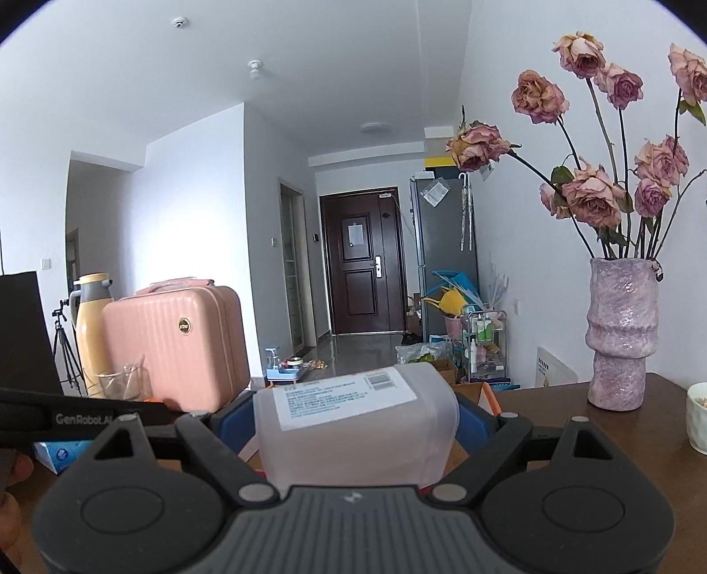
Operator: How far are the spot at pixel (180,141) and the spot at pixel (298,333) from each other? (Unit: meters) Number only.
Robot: 2.63
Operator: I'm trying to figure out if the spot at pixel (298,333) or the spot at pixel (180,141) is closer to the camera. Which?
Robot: spot at pixel (180,141)
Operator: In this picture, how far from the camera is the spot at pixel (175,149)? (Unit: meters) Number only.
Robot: 2.72
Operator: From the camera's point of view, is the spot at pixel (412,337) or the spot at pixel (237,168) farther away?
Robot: spot at pixel (412,337)
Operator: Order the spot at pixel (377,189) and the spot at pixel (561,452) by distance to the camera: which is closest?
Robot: spot at pixel (561,452)
